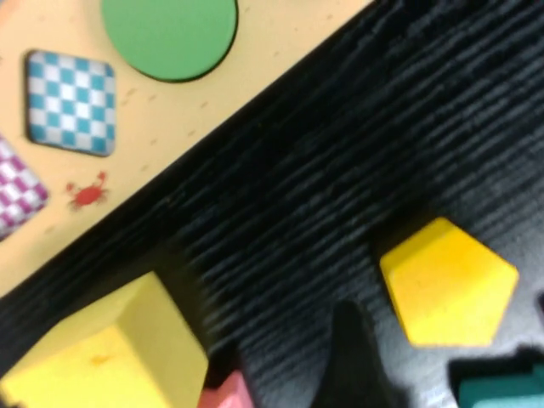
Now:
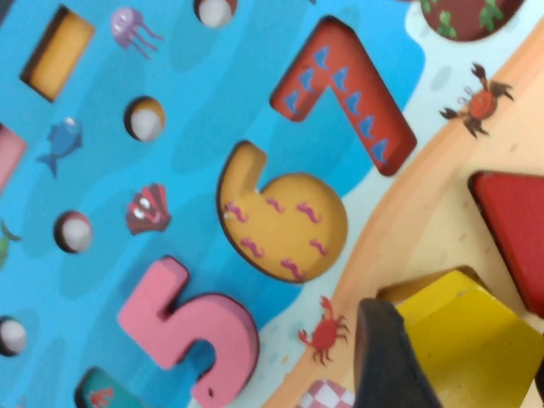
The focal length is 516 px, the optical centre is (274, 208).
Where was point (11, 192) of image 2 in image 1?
out of view
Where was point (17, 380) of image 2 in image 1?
out of view
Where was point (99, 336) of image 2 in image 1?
out of view
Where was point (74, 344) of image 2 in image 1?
out of view
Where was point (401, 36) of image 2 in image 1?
out of view
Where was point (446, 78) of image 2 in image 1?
out of view
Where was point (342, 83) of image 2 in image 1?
out of view
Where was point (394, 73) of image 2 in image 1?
out of view
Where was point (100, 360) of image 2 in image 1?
out of view
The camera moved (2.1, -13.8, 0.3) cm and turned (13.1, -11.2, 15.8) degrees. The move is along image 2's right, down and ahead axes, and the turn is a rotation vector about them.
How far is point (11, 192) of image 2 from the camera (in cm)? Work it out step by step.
Match in image 1: out of view, so can't triangulate
Estimated depth ≈ 15.4 cm
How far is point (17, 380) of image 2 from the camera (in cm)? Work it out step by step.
Match in image 1: out of view, so can't triangulate
Estimated depth ≈ 15.6 cm
